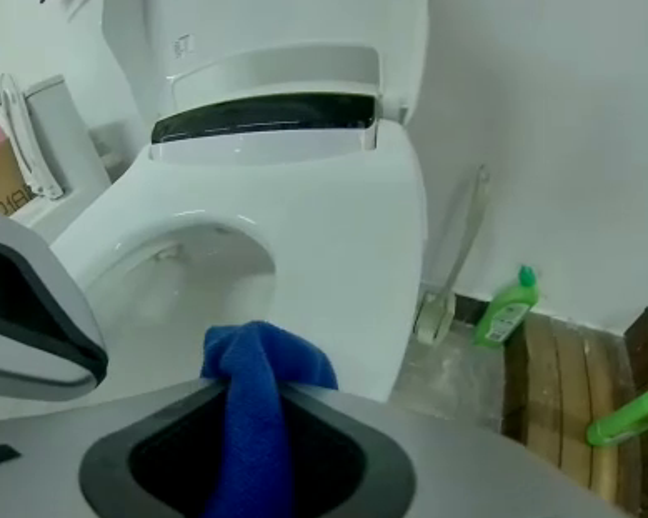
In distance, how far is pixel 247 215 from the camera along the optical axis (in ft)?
0.768

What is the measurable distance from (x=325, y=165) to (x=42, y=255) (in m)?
0.231

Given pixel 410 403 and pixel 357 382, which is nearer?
pixel 357 382

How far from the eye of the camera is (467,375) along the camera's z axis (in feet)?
1.842

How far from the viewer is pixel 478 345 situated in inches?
24.04

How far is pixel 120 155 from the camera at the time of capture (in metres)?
0.682

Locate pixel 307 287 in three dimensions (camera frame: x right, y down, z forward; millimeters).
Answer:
(-11, 19, 168)

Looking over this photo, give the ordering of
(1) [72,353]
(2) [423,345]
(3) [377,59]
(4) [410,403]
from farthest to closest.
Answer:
(2) [423,345] → (4) [410,403] → (3) [377,59] → (1) [72,353]

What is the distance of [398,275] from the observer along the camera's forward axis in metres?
0.155

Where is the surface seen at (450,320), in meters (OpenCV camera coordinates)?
(0.296, 0.140, 0.575)

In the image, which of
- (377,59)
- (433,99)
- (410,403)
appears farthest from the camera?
(410,403)

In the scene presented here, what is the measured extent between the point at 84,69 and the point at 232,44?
744 millimetres

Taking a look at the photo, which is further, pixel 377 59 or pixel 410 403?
pixel 410 403

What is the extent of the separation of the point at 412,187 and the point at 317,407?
180 mm

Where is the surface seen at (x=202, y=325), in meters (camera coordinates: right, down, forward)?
(-0.193, 0.111, 0.366)

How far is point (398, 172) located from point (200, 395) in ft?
0.707

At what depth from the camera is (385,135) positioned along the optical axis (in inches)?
9.25

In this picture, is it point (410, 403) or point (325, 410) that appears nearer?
point (325, 410)

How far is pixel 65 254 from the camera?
191 millimetres

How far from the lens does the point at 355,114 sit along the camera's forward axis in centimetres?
22.7

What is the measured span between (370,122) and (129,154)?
0.868m

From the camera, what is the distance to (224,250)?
35.6 centimetres

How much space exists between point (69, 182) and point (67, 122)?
0.176 m
